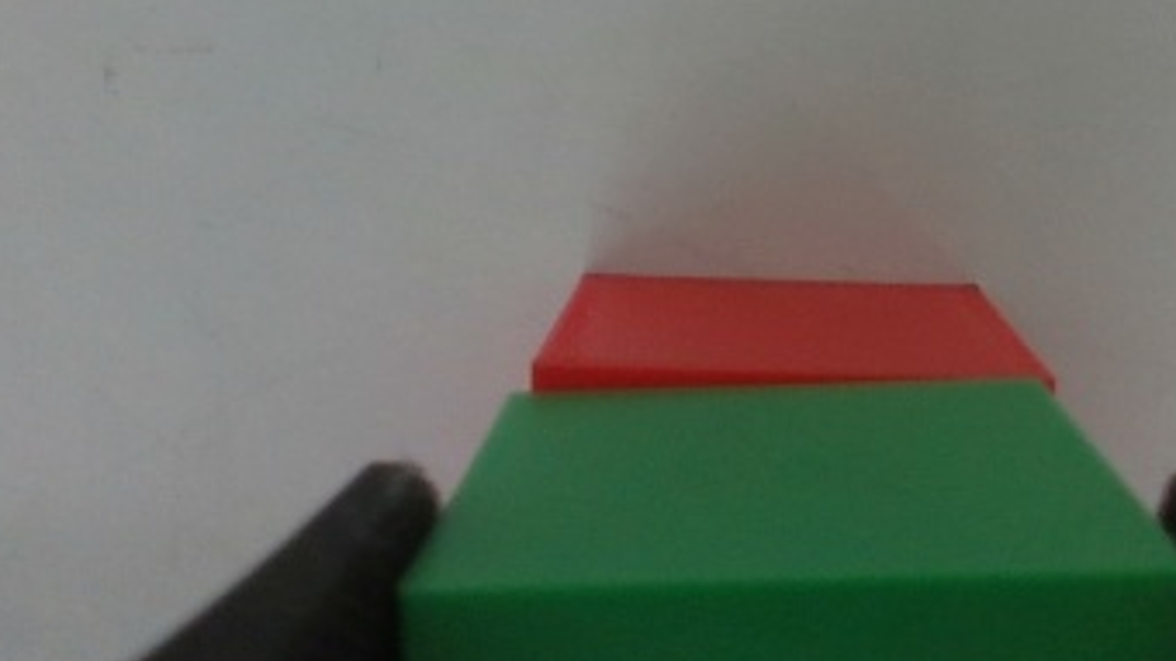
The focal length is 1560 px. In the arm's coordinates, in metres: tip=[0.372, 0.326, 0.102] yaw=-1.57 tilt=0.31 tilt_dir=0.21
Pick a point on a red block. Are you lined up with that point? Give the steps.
Red block: pixel (651, 333)
Where the gripper would land: (797, 582)
Gap right in the image ≈ -0.017 m
Gap up in the image ≈ 0.010 m
Image right, in the arm's axes = (cos(yaw), sin(yaw)) = (cos(-1.57), sin(-1.57)) = (0.001, -1.000)
Image up, in the arm's axes = (-sin(yaw), cos(yaw)) = (1.000, 0.001)
Move = gap right × image right + gap up × image up = -0.017 × (0.001, -1.000) + 0.010 × (1.000, 0.001) = (0.010, 0.017) m
Goal = tip + move = (0.372, 0.326) + (0.010, 0.017) = (0.382, 0.343) m
Length of the move = √(0.010² + 0.017²) = 0.01972 m
Lined up (within 0.02 m)? 0.01972 < 0.02, so yes
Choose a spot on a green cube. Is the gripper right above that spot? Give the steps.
Green cube: pixel (790, 586)
Where the gripper would land: (797, 582)
Gap right in the image ≈ -0.001 m
Gap up in the image ≈ 0.004 m
Image right, in the arm's axes = (cos(yaw), sin(yaw)) = (cos(-1.57), sin(-1.57)) = (0.001, -1.000)
Image up, in the arm's axes = (-sin(yaw), cos(yaw)) = (1.000, 0.001)
Move = gap right × image right + gap up × image up = -0.001 × (0.001, -1.000) + 0.004 × (1.000, 0.001) = (0.004, 0.001) m
Goal = tip + move = (0.372, 0.326) + (0.004, 0.001) = (0.376, 0.327) m
Length of the move = √(0.004² + 0.001²) = 0.004 m
Lined up (within 0.02 m)? 0.004 < 0.02, so yes
